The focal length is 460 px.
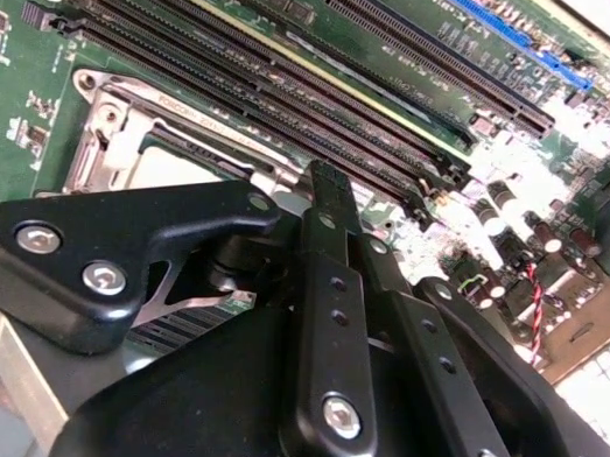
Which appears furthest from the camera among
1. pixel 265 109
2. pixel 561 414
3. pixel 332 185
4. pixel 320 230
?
pixel 265 109

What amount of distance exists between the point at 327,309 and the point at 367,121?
95mm

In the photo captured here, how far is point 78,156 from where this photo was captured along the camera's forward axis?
0.17 meters

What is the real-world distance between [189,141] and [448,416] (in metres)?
0.13

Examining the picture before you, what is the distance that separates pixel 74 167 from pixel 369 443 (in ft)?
0.50

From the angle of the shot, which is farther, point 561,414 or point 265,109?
point 265,109

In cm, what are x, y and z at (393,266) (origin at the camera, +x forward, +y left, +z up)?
(12.1, -2.3, -1.0)

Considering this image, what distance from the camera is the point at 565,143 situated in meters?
0.17

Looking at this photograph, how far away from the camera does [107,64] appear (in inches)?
6.09

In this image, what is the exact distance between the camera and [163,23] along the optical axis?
14.5 cm

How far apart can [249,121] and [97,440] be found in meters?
0.13

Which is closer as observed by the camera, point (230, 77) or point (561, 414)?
point (561, 414)

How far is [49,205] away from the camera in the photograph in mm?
79

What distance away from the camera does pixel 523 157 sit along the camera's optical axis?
0.17 metres

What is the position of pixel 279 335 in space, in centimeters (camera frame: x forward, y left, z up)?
(8.2, 0.5, -1.9)

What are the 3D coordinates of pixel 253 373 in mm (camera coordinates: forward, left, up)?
(72, 8, -23)

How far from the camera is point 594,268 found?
0.19 meters

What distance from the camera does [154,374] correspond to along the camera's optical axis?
0.210 ft

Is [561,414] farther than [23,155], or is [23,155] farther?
[23,155]

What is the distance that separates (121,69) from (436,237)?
13.7 cm

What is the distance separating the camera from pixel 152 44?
0.492 feet

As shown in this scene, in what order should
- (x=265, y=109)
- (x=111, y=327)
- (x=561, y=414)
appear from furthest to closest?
(x=265, y=109)
(x=561, y=414)
(x=111, y=327)
